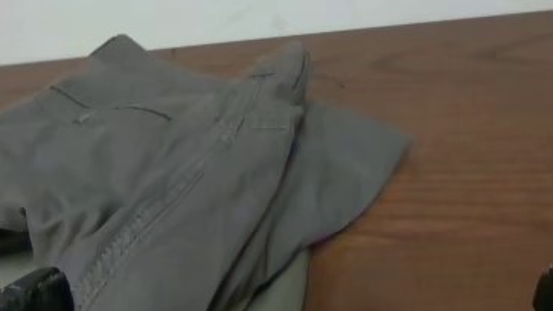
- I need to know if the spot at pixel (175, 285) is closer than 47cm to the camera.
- Yes
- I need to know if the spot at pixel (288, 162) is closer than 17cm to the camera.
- No
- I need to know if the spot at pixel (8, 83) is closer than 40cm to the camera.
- No
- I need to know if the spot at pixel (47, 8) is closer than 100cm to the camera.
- Yes
